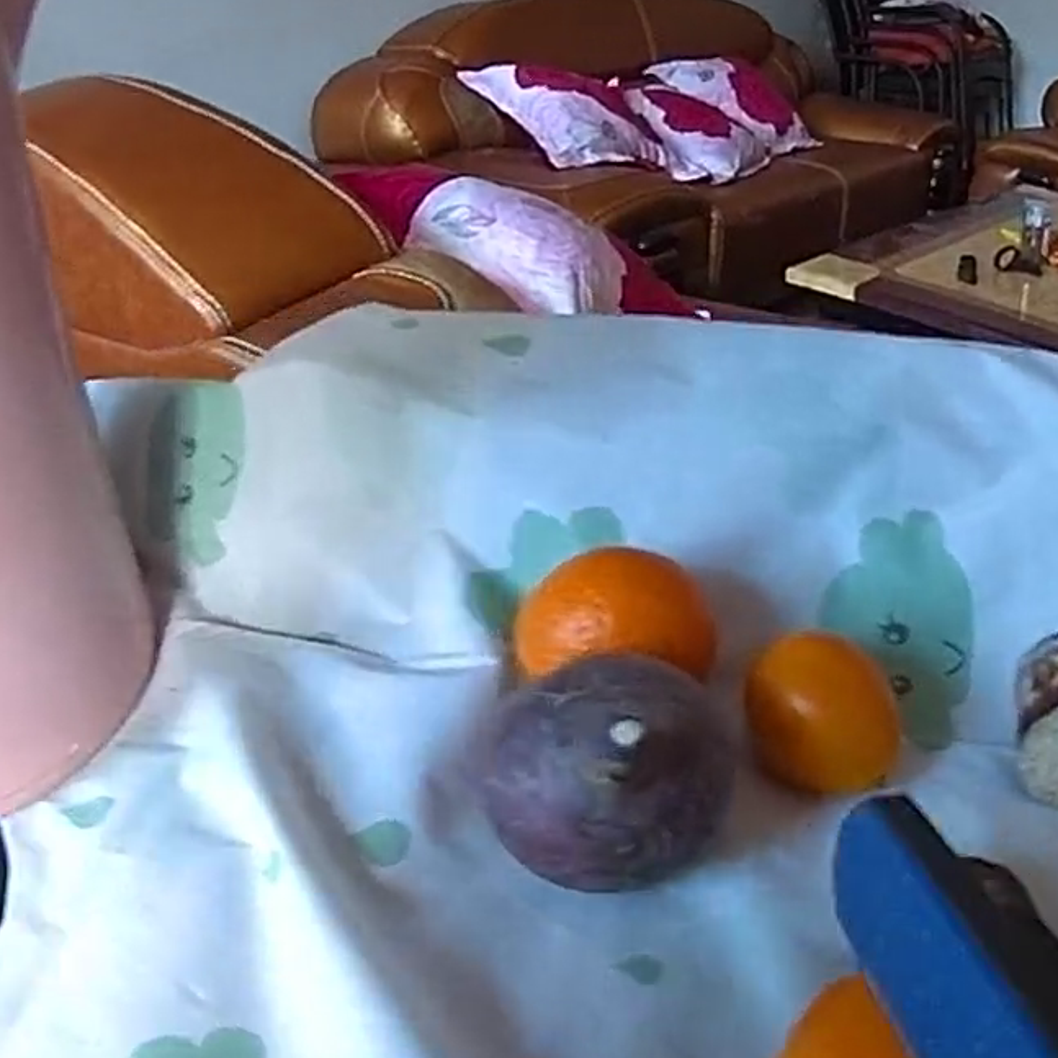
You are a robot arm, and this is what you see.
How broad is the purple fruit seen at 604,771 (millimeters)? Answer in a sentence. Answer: The physical width of the purple fruit seen at 604,771 comes out to 48 millimeters.
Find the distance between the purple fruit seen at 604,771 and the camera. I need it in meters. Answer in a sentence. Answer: Looking through the camera, the purple fruit seen at 604,771 is about 0.174 meters away.
